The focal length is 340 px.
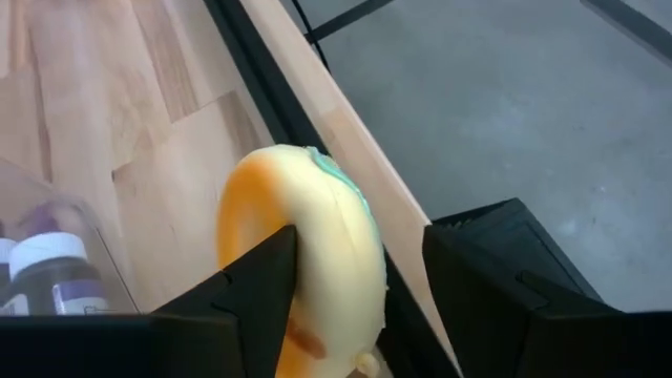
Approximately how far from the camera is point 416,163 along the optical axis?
1.035m

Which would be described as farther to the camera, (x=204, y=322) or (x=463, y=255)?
(x=463, y=255)

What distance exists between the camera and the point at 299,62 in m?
0.198

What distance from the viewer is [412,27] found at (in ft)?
4.042

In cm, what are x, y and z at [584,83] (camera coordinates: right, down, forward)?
(75.0, -31.5, 101.2)

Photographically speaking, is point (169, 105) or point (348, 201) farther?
point (169, 105)

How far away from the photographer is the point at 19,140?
22.8 cm

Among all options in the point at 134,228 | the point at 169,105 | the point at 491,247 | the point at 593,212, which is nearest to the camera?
the point at 134,228

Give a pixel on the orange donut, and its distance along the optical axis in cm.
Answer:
(305, 261), 9.7 cm

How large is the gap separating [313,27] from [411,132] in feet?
2.017

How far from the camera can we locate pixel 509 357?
0.065 m

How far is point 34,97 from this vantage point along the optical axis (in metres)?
0.242

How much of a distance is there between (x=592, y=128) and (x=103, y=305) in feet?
3.880

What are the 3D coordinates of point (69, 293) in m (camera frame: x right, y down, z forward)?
(-0.110, 0.043, 0.140)

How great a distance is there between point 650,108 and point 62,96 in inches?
51.03

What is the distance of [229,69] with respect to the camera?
209 mm

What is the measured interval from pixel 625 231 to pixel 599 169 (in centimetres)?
17.3

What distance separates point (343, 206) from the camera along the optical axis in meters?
0.099
